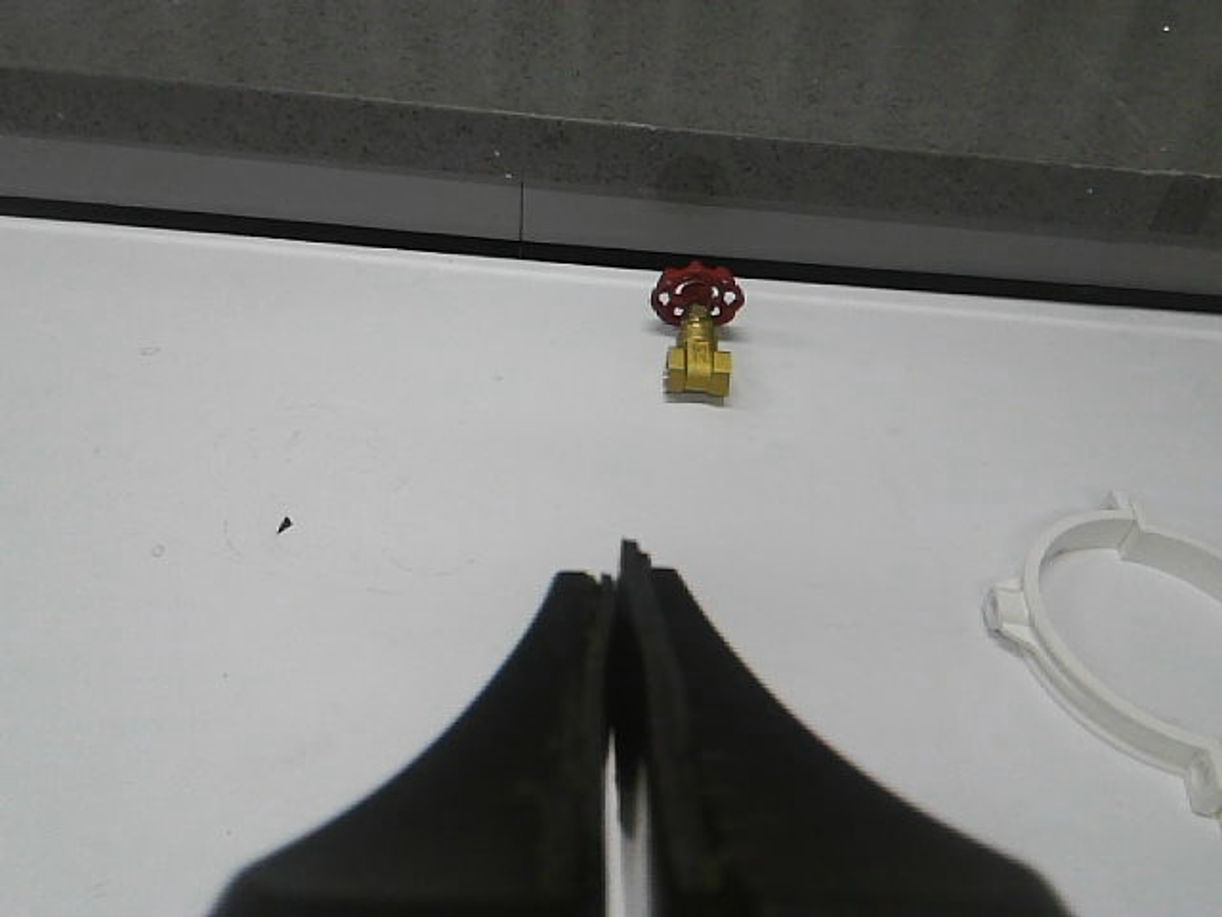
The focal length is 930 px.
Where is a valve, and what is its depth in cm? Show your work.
Position in the image: (697, 297)
Edge pixels: (690, 390), (700, 264)
Size in pixels = √((700 − 690)² + (390 − 264)²) = 126 px
Actual size ≈ 7.2 cm
Depth = focal length × actual size / size in pixels = 930 × 7.2 / 126 = 53.1 cm
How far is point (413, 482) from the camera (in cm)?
44.6
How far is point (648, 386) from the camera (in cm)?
51.1
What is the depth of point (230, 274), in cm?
55.7
